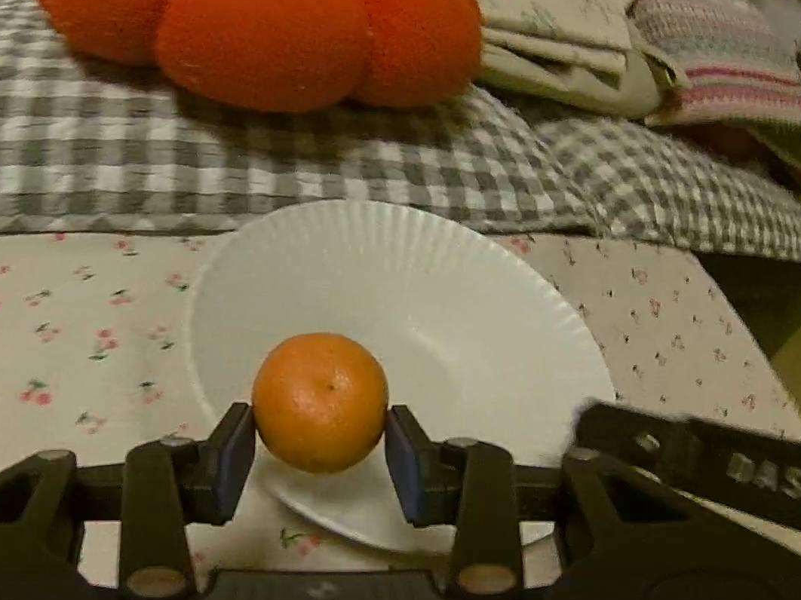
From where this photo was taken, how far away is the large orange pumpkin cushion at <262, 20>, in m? It's roughly 0.288 m from the lens.
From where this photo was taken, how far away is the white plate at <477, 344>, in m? It's roughly 0.298 m from the lens.
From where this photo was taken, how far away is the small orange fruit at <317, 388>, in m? It's roughly 0.143 m from the lens.
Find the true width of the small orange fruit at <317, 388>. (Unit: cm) About 3.6 cm, judging by the image.
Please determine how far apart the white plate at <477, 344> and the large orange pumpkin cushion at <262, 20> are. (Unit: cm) About 21.5 cm, straight-line.
